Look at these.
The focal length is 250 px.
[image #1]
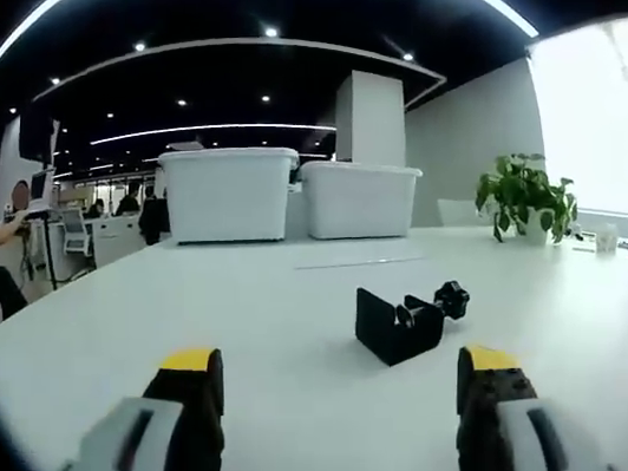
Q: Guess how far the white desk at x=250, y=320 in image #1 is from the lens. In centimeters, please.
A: The white desk at x=250, y=320 in image #1 sits about 24.4 centimeters away.
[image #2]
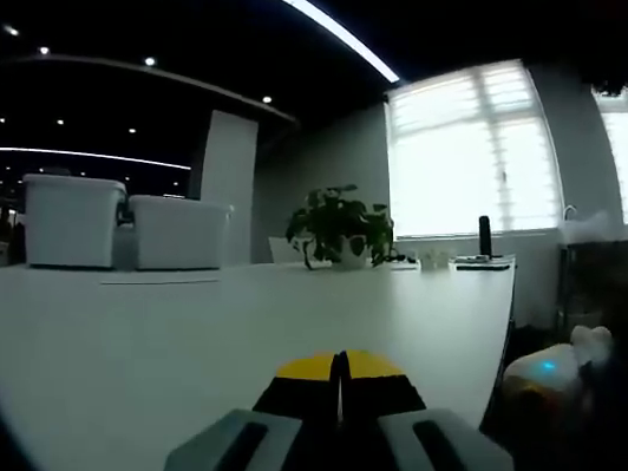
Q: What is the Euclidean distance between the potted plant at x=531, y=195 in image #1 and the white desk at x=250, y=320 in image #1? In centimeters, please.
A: Somewhere around 86.0 centimeters.
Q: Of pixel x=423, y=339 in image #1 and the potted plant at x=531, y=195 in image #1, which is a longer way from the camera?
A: The potted plant at x=531, y=195 in image #1 is deeper.
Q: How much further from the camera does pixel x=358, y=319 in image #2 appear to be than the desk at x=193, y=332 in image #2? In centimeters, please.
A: 5.5 centimeters, approximately.
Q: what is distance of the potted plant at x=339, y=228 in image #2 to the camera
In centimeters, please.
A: It's roughly 91.4 centimeters from the lens.
